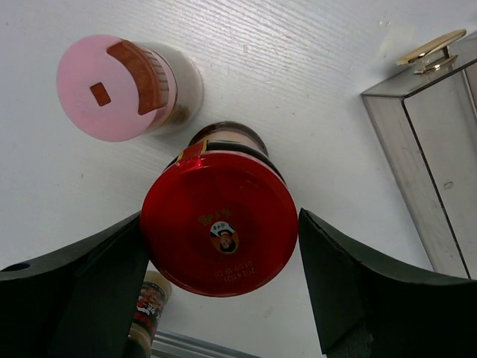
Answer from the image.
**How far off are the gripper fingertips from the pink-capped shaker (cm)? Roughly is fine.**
8 cm

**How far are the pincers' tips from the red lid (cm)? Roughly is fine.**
3 cm

